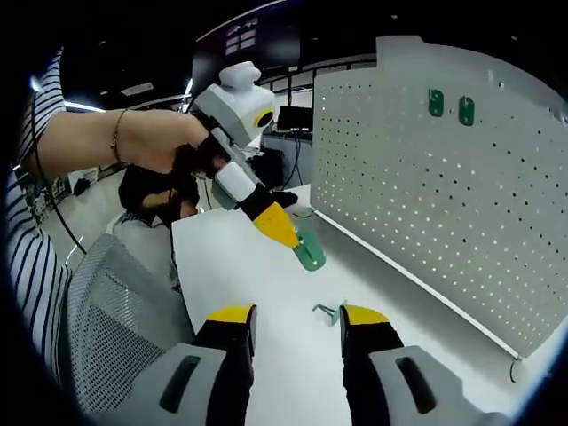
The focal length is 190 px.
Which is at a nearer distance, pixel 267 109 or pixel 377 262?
pixel 267 109

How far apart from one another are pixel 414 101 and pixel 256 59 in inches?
21.76

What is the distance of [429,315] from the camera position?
22.8 cm

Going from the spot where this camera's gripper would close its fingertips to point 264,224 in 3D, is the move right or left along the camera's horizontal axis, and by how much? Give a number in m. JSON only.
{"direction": "left", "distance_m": 0.037}

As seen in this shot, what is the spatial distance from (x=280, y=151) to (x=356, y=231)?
2368mm

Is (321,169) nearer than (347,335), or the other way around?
(347,335)

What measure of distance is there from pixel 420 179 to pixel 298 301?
28.0 cm

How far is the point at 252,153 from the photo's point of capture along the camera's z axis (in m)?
0.68

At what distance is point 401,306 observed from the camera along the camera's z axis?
0.26m

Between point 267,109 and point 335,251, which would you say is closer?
point 267,109

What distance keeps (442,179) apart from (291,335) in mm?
321

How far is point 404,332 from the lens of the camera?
0.21m

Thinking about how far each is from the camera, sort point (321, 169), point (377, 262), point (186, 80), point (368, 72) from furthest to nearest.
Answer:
point (186, 80) → point (321, 169) → point (377, 262) → point (368, 72)

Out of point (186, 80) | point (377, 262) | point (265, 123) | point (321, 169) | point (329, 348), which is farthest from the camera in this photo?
point (186, 80)

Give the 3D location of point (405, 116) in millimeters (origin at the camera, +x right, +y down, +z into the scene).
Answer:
(181, -166, 236)

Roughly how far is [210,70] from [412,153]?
2.786 feet

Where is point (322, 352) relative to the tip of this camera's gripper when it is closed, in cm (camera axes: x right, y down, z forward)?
(2.6, 12.5, 7.4)

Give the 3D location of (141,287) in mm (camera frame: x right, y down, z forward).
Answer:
(-226, 104, 194)

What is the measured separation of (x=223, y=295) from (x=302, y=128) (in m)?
3.03

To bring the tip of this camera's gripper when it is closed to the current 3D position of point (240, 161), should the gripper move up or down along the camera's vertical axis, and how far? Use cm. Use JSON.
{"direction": "up", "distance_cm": 10.2}

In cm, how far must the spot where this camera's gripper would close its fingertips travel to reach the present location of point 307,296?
17.7

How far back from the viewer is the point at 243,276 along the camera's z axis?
1.060 feet

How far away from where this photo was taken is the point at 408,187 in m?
0.28

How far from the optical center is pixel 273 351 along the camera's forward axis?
0.20 metres

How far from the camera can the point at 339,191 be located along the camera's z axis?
0.42 metres

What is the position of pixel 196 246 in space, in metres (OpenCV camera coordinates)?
(-0.227, 0.066, 0.389)

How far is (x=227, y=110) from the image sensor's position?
0.14 meters
